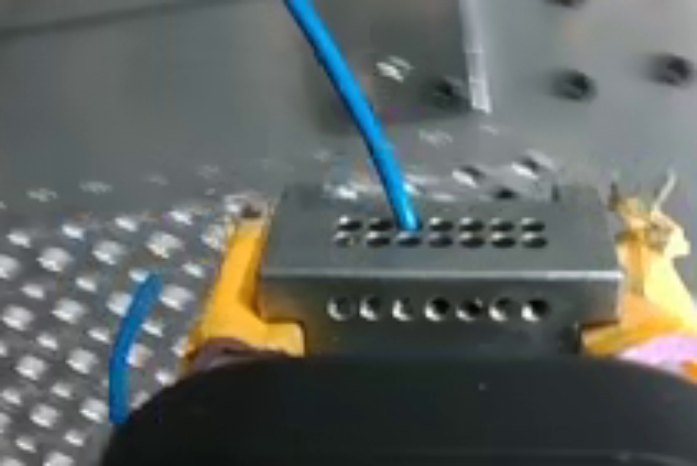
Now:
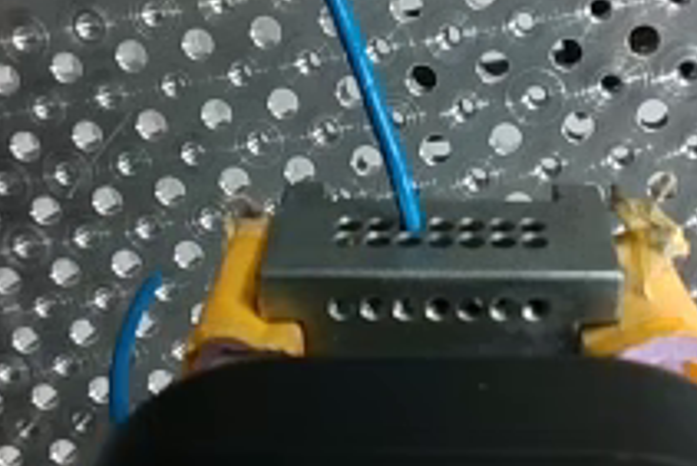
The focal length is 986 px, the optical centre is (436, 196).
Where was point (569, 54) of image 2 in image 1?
hidden
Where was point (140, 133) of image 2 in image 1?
[118, 312]
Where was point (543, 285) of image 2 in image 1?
moved
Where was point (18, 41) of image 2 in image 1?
[21, 239]
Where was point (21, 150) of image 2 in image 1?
[18, 321]
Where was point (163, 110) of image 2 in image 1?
[138, 295]
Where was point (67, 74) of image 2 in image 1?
[60, 265]
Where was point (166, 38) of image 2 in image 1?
[142, 241]
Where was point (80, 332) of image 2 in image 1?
out of view
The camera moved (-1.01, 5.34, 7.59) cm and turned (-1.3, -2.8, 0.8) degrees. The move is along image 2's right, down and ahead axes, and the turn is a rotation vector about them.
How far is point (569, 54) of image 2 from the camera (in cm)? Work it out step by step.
Match in image 1: hidden, so can't triangulate
Estimated depth ≈ 26.8 cm
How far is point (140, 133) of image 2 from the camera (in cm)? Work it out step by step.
Match in image 1: (118, 312)
Lens distortion: small
With the camera's turn undone = (118, 312) rotated by (1.3, 2.8, -0.8) degrees = (173, 292)
Shift in y = 292 - 133 = 159 px
Pixels from centre = 292 - 196 = 96 px
Depth = (focal length × move down - pixels from centre × move ahead) / shift = (986 × 5.34 - 96 × 7.59) / 159 = (5265.24 - 728.64) / 159 = 4536.6 / 159 = 28.5 cm
